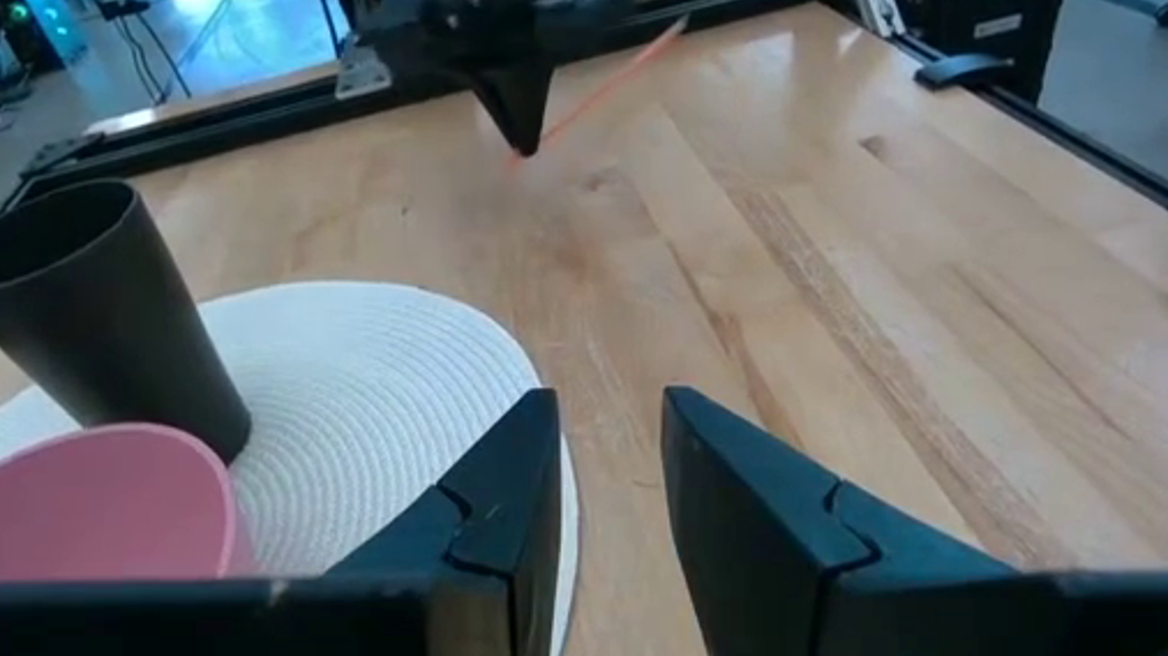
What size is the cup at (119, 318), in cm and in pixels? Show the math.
Real size ≈ 14.5 cm
Edge pixels: (7, 212), (245, 437)
Apparent size = √((245 - 7)² + (437 - 212)²) = 328 px
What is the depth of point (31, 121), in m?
4.026
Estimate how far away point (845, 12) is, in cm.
66.0
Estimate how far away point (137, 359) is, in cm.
31.0
